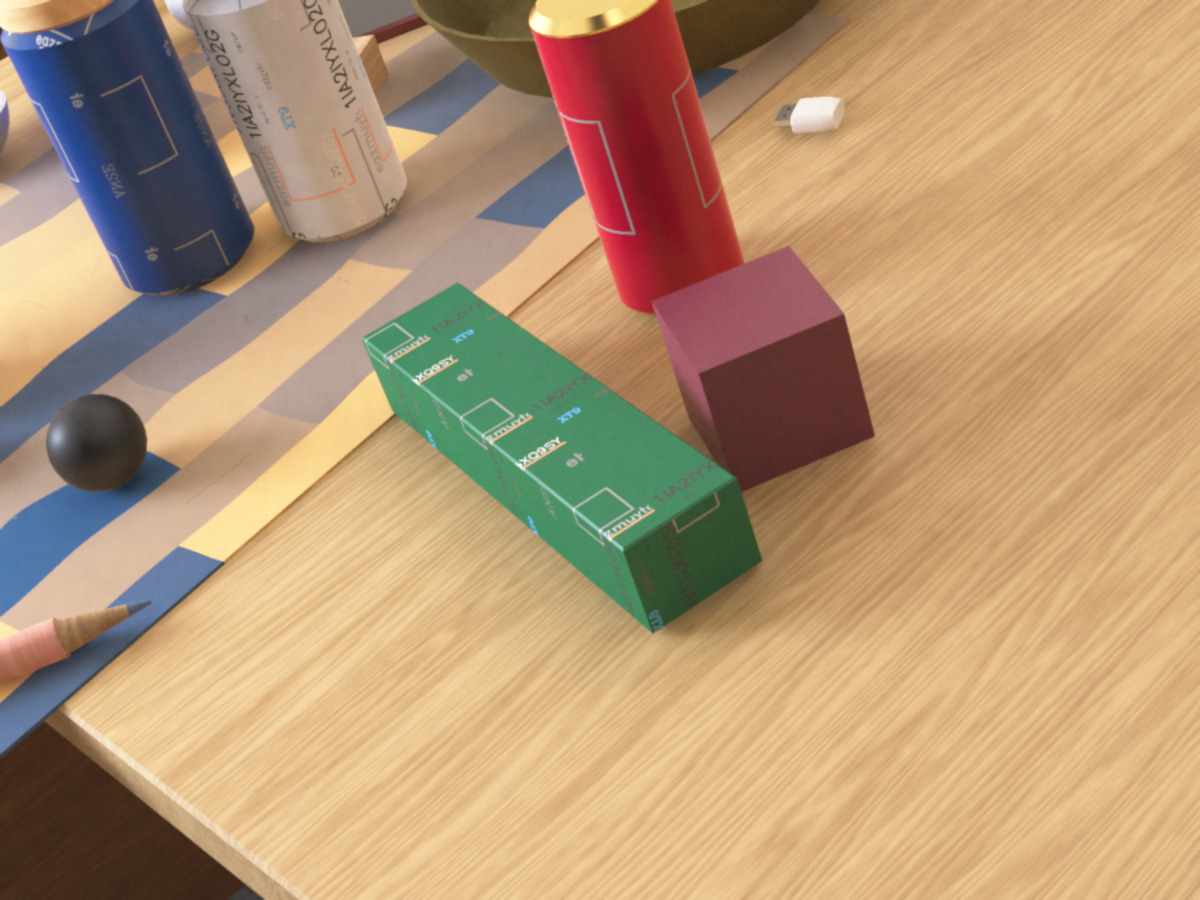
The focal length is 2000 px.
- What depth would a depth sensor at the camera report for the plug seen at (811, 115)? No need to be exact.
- 35 in
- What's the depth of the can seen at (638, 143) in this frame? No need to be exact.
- 30 in
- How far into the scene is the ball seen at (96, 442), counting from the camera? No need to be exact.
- 31 in
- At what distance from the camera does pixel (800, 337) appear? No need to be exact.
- 27 in
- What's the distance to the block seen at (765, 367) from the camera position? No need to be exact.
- 27 in
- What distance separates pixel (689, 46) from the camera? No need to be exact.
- 37 in
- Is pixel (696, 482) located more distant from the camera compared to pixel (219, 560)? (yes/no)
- no
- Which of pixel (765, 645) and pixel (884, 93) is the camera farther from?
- pixel (884, 93)
